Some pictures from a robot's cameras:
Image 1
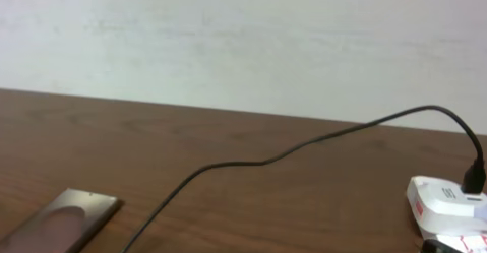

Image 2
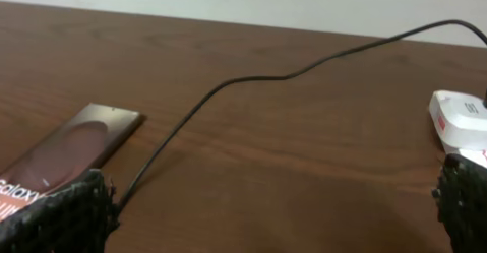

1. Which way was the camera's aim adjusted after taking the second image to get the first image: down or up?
up
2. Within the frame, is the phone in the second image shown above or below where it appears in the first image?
above
